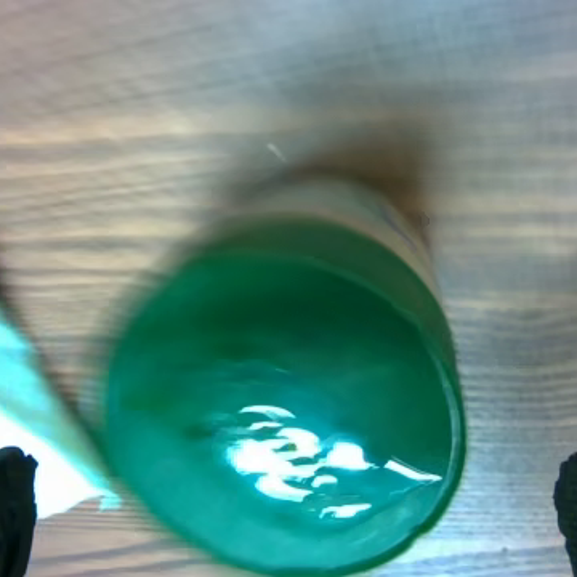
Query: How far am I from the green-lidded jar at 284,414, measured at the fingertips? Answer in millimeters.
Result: About 18 mm straight-line.
